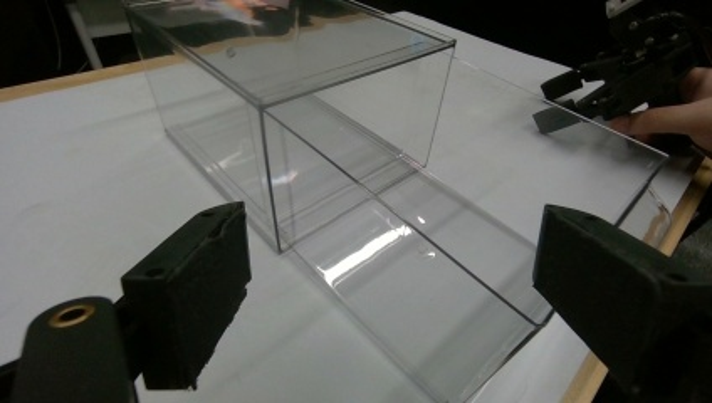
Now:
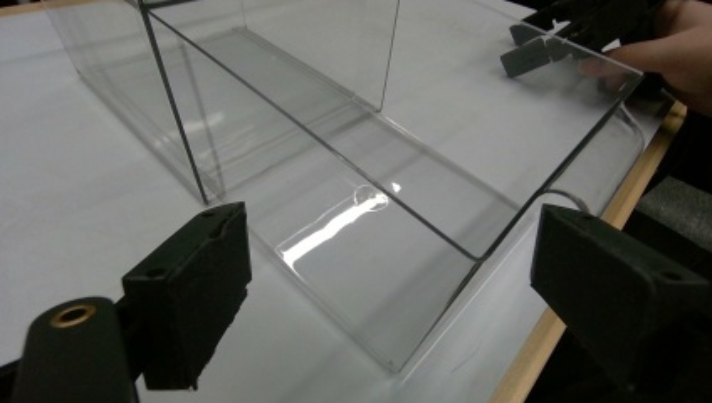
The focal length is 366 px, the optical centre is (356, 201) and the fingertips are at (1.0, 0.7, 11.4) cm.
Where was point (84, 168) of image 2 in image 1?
[173, 216]
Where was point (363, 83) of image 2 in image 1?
[411, 141]
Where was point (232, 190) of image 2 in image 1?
[301, 239]
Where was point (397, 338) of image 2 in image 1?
[451, 380]
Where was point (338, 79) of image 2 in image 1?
[387, 137]
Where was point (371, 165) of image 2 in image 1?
[419, 218]
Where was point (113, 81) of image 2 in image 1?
[194, 137]
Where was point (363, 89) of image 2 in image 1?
[410, 147]
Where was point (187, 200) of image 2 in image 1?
[261, 247]
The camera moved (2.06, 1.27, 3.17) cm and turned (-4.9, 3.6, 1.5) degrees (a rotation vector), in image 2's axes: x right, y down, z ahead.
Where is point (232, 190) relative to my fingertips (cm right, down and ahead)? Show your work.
Match in image 1: (301, 239)
Lens distortion: small
With the camera's turn undone = (301, 239) rotated by (4.9, -3.6, -1.5) degrees = (278, 210)
Disparity in x = 278 - 232 = 46 px
Pixels from centre = 278 - 356 = -78 px
Depth = (focal length · move right - pixels from centre · move ahead) / disparity = (366 · 2.06 - (-78) · 3.17) / 46 = (753.96 - (-247.26)) / 46 = 1001.22 / 46 = 21.8 cm
Right of the camera = (x - centre x) · depth / focal length = (232 - 356) · 21.8 / 366 = -7.4 cm
Down from the camera = (y - centre y) · depth / focal length = (190 - 201) · 21.8 / 366 = -0.7 cm
From the fingertips = (right, down, depth) - fingertips = (-7.4, -0.7, 21.8) - (1.0, 0.7, 11.4) = (-8.4, -1.4, 10.4) cm
Between the fingers? no
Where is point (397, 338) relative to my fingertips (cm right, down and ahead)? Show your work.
Match in image 1: (451, 380)
Lens distortion: small
With the camera's turn undone = (451, 380) rotated by (4.9, -3.6, -1.5) degrees = (428, 338)
Disparity in x = 428 - 397 = 31 px
Pixels from centre = 428 - 356 = 72 px
Depth = (focal length · move right - pixels from centre · move ahead) / disparity = (366 · 2.06 - 72 · 3.17) / 31 = (753.96 - 228.24) / 31 = 525.72 / 31 = 17.0 cm
Right of the camera = (x - centre x) · depth / focal length = (397 - 356) · 17.0 / 366 = 1.9 cm
Down from the camera = (y - centre y) · depth / focal length = (338 - 201) · 17.0 / 366 = 6.4 cm
From the fingertips = (right, down, depth) - fingertips = (1.9, 6.4, 17.0) - (1.0, 0.7, 11.4) = (0.9, 5.7, 5.6) cm
Between the fingers? no
